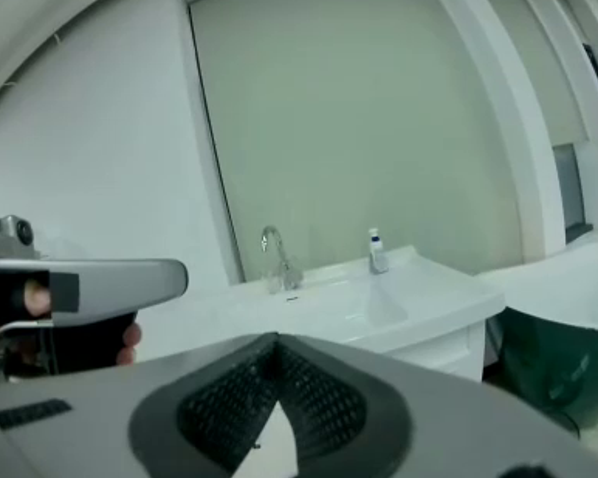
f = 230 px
Which has the lower depth value, the surface at (307,17) or the surface at (324,300)? Reply in plain English. Answer: That would be the surface at (324,300).
Tell me how far into the scene the surface at (172,344) sits, measured from the camera. Reply in plain English. Answer: 54.1 centimetres.
Where along the depth axis is the surface at (437,239), counting from the camera? Reply in plain English. Answer: About 100.8 centimetres from the camera.
what depth is the surface at (292,195) at
Reply in plain English. Answer: 100.4 centimetres or so.
how far the surface at (324,300) from the surface at (292,195)
Reply in plain English. Answer: Just about 49.8 centimetres.
